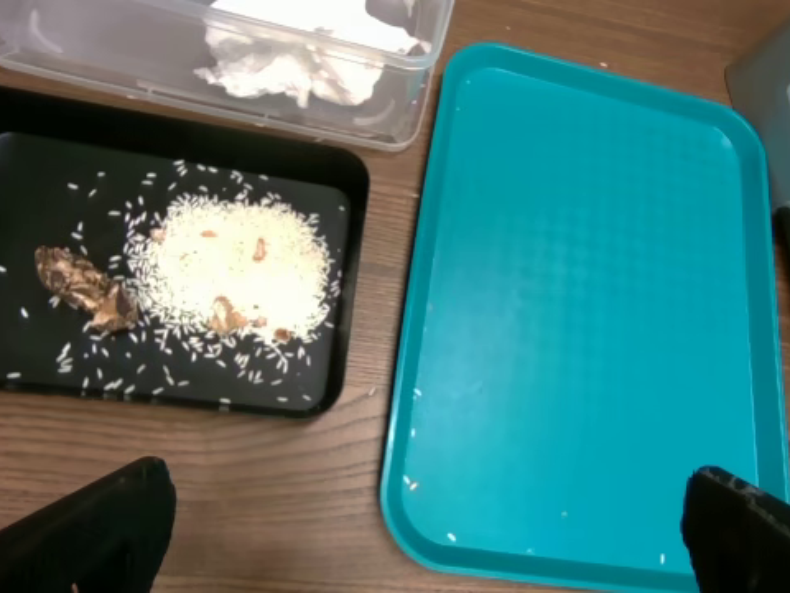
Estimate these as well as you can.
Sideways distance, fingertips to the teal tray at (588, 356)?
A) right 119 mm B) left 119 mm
A) right 119 mm
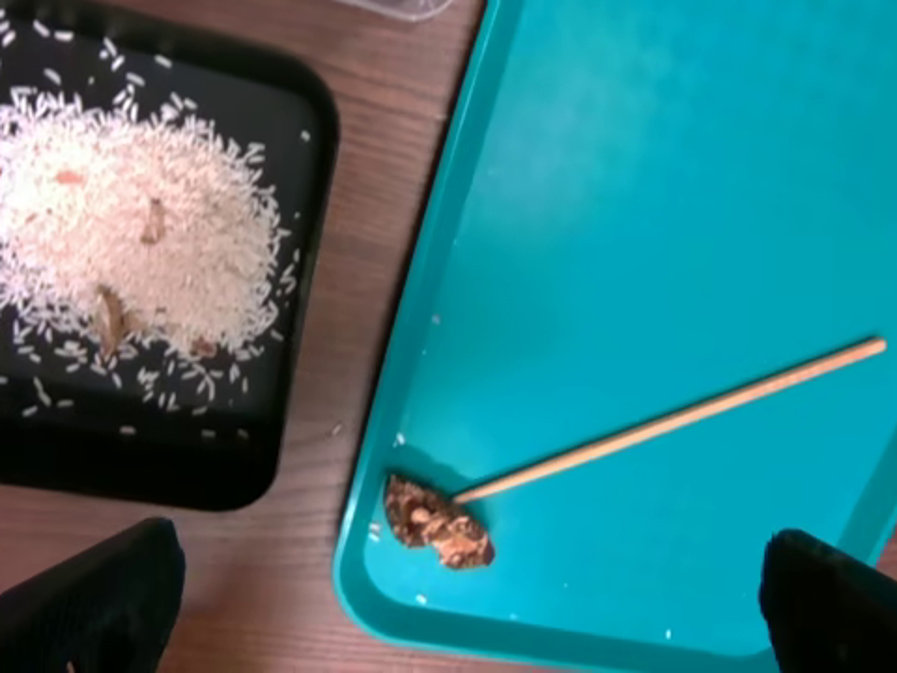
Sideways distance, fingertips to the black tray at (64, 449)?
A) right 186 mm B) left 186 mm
B) left 186 mm
